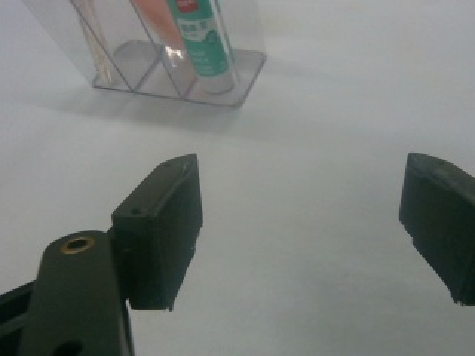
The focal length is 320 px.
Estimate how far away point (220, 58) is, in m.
0.186
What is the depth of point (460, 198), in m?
0.075
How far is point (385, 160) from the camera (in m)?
0.178
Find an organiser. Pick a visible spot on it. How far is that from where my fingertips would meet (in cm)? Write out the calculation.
Where the fingertips would meet: pixel (304, 196), depth ≈ 11.2 cm
Organiser: pixel (177, 49), depth ≈ 18.4 cm
Ahead = object depth − fingertip depth = 18.4 − 11.2 = 7.2 cm
Right of the fingertips ≈ -6.7 cm
Down from the fingertips ≈ -8.0 cm
Distance = √(ahead² + right² + down²) = √(7.2² + (-6.7)² + (-8.0)²) = 12.7 cm
